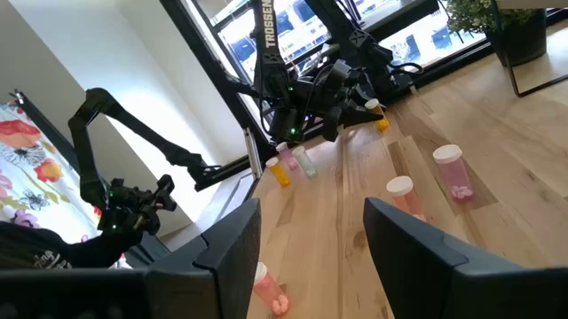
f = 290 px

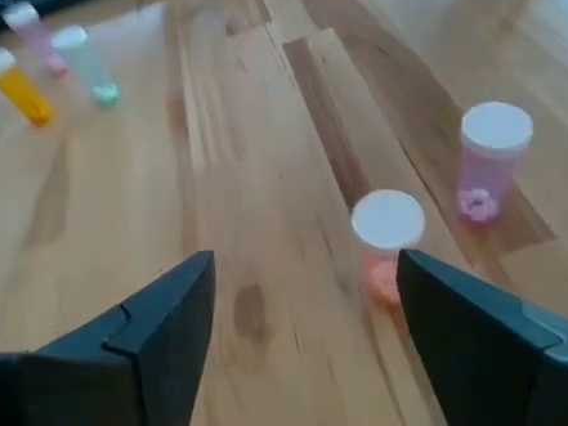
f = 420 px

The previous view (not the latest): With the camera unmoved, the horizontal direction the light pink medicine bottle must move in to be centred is left.
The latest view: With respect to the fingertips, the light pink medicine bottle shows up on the right side of the frame.
